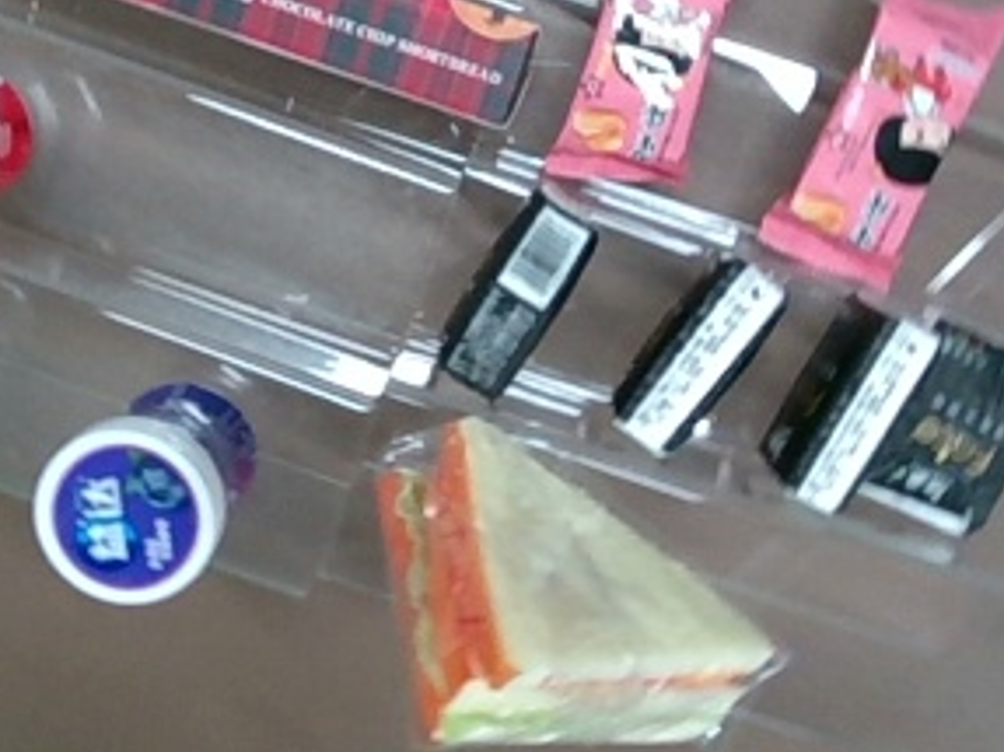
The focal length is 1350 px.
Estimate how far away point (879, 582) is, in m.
0.627
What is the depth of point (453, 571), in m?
0.415
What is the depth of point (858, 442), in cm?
47.7
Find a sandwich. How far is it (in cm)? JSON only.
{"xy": [557, 596], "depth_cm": 41.2}
